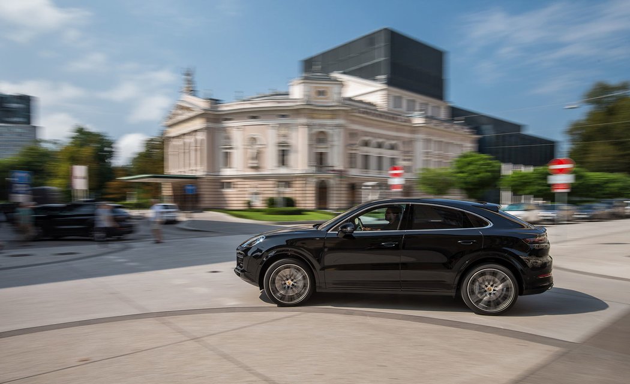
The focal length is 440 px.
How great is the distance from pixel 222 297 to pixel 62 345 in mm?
2769

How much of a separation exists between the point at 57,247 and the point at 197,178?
121 feet

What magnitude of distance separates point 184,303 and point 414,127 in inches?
2278

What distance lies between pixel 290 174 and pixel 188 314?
4502cm

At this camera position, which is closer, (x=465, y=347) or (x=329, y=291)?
(x=465, y=347)

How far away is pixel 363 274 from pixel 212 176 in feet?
157

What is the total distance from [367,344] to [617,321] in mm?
3614

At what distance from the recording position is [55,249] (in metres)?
14.6

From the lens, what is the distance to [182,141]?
5812cm

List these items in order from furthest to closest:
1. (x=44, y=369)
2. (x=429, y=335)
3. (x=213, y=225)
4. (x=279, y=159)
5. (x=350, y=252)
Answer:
(x=279, y=159) > (x=213, y=225) > (x=350, y=252) > (x=429, y=335) > (x=44, y=369)

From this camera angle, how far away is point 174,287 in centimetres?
822

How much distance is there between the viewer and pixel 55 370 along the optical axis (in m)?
4.17

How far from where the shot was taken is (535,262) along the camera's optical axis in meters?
6.10

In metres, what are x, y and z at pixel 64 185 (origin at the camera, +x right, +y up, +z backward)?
(-34.92, 0.92, -61.81)

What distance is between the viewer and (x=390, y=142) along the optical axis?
5925 cm

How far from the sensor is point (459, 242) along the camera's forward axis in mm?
6129

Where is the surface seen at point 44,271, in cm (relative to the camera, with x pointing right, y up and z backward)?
(-618, -181, -1011)

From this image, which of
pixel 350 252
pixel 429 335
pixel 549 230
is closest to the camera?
pixel 429 335

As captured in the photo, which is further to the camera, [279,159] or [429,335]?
[279,159]

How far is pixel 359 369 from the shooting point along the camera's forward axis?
421 cm

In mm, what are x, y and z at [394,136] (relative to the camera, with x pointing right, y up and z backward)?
(10646, 7392, -59375)

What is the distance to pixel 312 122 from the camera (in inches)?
2035

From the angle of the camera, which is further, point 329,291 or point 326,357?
point 329,291
